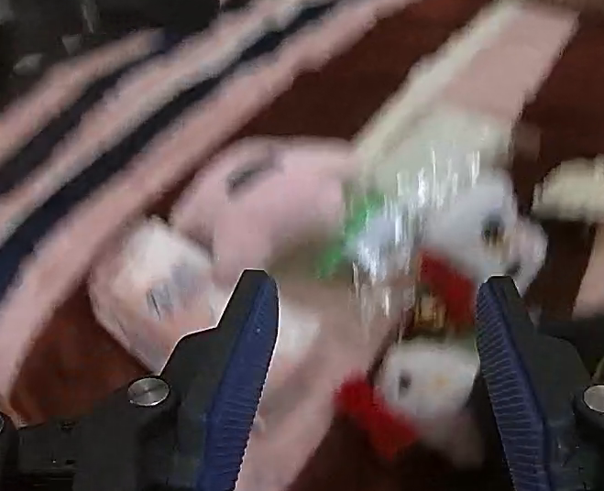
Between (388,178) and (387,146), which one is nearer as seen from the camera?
(388,178)

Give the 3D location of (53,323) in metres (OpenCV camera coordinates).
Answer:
(-0.129, 0.045, 0.273)

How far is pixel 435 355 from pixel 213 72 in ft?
0.913

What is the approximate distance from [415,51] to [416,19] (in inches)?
2.40

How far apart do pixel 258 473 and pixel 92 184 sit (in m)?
0.201

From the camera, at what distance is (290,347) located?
234mm

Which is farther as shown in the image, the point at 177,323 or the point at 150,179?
the point at 150,179

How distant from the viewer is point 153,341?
9.42 inches

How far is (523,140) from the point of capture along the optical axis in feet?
1.075

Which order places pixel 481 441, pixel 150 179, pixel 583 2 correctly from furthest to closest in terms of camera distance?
pixel 583 2
pixel 150 179
pixel 481 441

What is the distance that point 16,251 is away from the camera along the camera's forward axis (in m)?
0.303

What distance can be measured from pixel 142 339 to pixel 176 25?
154 millimetres

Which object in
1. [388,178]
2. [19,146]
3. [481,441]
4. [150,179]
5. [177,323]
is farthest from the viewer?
[19,146]

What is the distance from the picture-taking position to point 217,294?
0.824 feet

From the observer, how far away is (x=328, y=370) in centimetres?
24.7

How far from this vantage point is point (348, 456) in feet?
0.727

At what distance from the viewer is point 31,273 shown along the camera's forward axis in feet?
0.959

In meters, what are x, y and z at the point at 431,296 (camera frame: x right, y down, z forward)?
(0.057, 0.024, 0.249)

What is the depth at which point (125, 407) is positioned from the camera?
77 mm

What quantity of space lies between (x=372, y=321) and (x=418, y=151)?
95 millimetres

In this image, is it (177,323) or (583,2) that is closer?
(177,323)

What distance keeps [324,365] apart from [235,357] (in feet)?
0.534

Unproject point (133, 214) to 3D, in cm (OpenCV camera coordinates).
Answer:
(-9.6, -1.5, 31.2)
